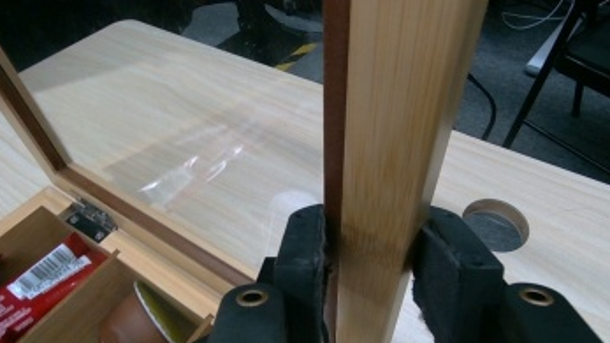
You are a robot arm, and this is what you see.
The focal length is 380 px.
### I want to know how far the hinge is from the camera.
22.1cm.

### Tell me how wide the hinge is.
1.6cm.

